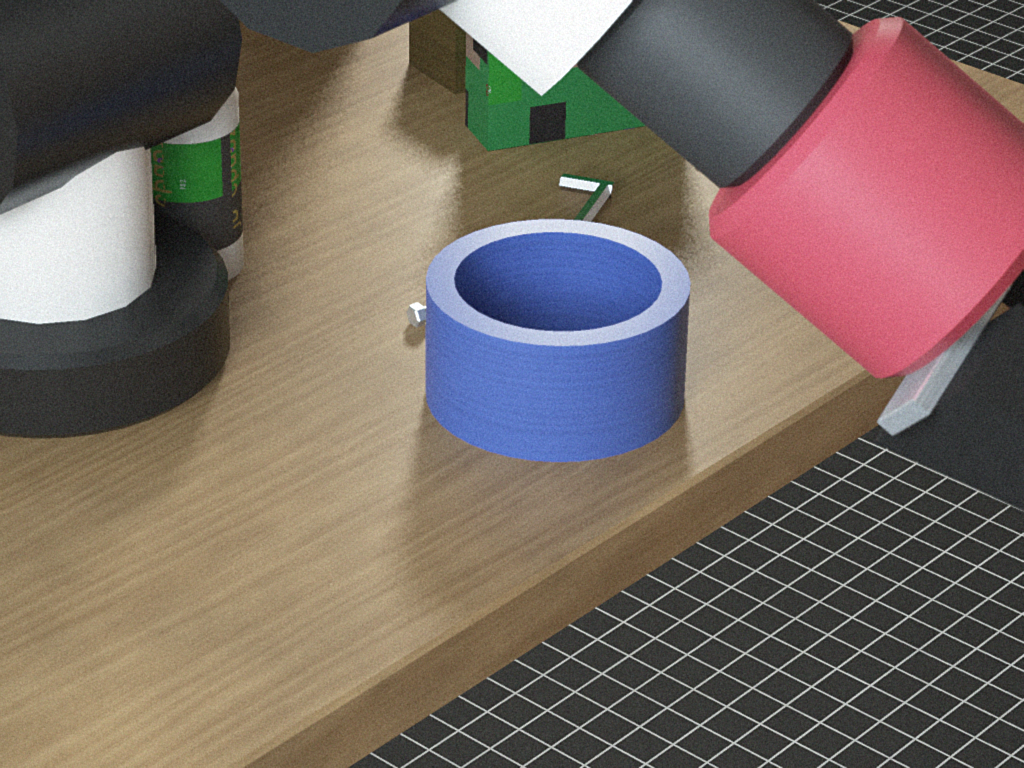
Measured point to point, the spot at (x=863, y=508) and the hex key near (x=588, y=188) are 37 in apart.
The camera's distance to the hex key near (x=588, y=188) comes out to 50 in.
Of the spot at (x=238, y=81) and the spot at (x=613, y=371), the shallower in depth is the spot at (x=613, y=371).
